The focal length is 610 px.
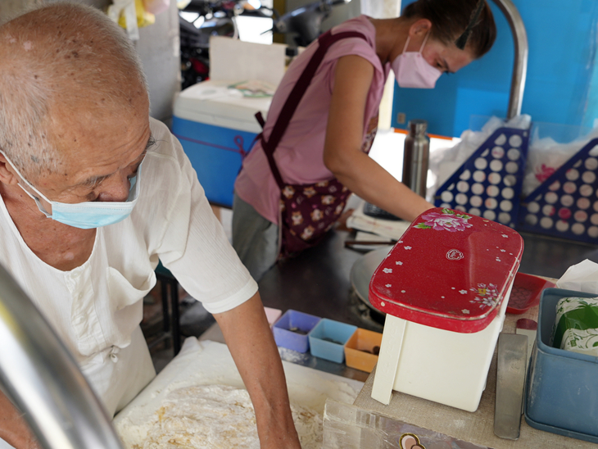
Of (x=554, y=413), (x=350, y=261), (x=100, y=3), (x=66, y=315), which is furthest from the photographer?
(x=100, y=3)

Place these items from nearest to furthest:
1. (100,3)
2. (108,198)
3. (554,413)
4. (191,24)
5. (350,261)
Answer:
(554,413)
(108,198)
(350,261)
(100,3)
(191,24)

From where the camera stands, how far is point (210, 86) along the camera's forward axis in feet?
12.8

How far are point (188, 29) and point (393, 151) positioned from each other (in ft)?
8.11

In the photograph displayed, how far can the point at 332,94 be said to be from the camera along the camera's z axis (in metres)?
1.84

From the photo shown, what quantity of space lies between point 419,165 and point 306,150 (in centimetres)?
42

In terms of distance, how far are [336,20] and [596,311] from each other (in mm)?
5748

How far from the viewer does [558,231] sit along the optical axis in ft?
7.81

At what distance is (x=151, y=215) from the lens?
1.23 m

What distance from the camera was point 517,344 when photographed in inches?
36.4

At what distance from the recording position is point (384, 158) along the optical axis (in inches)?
193

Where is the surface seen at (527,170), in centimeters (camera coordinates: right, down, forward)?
(87, -21, 239)

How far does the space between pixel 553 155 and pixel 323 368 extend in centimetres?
137

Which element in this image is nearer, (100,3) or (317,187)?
(317,187)

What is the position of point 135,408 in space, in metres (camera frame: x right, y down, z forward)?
(-0.36, 0.41, 1.33)

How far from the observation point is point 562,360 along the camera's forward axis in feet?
2.46

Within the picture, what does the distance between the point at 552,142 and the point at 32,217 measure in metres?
1.92

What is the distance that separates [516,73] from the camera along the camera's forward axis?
101 inches

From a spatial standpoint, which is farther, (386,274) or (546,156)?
(546,156)

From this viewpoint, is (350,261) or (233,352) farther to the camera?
(350,261)

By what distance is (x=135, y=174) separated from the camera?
1092 millimetres

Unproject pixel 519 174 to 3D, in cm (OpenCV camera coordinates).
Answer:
(83, -19, 234)

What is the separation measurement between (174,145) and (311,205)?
99 cm
